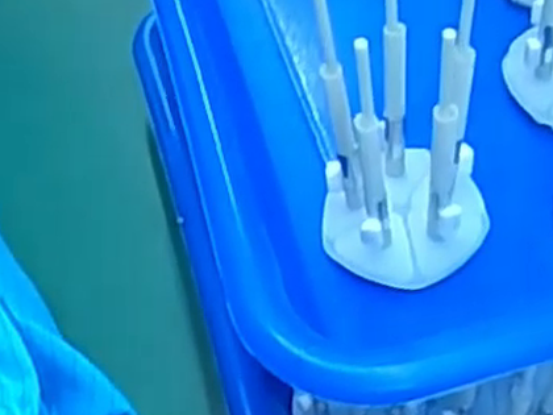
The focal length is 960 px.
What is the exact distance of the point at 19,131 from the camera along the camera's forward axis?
0.68 m

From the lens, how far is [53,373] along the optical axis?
0.26 metres

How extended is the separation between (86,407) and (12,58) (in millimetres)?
419

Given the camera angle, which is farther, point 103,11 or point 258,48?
point 103,11

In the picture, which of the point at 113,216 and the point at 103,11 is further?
the point at 113,216

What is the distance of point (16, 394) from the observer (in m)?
0.23

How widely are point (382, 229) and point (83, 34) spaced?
44.5 cm

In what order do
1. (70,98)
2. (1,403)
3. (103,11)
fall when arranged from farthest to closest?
1. (70,98)
2. (103,11)
3. (1,403)

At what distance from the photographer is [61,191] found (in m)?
0.71

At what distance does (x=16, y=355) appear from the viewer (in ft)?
0.77

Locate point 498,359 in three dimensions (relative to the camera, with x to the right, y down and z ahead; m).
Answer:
(0.044, 0.030, 0.187)

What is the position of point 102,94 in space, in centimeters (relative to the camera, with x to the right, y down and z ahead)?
(-11.7, -7.6, 65.6)

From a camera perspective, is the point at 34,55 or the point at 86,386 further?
the point at 34,55

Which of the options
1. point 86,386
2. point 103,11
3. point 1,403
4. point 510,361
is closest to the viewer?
point 510,361

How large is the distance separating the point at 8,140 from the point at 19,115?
24 millimetres

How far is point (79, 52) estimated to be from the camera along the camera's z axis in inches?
24.82

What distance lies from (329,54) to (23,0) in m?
0.45

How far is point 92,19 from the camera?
608 mm

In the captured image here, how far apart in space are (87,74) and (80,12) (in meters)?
0.05

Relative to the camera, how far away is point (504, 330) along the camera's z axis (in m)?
0.19

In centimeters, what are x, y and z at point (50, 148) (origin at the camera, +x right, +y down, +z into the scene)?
(-15.8, -4.2, 69.0)

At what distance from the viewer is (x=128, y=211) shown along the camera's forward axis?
0.73 m

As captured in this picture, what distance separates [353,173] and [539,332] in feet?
0.19
